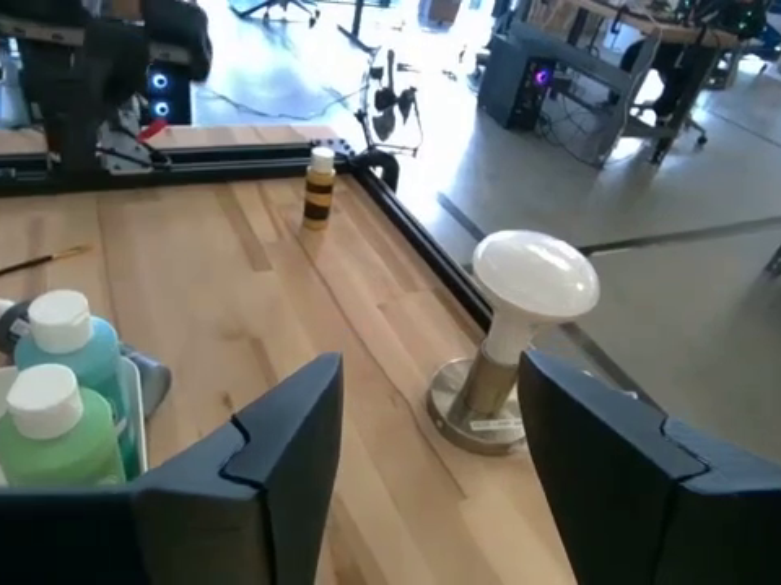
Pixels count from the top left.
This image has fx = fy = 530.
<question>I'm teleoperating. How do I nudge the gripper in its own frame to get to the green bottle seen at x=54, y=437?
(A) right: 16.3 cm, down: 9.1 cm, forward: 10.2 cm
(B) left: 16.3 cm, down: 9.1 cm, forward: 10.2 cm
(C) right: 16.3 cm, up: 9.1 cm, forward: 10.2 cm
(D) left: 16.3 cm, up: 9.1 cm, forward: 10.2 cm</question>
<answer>(B)</answer>
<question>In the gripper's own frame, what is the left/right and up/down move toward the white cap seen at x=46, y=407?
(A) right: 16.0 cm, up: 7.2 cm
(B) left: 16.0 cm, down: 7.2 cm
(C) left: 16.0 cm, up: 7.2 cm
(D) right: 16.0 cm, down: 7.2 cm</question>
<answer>(B)</answer>
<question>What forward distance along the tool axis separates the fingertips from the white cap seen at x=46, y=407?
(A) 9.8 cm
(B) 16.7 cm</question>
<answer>(A)</answer>
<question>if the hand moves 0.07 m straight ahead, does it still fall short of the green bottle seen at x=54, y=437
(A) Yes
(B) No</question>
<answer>(A)</answer>
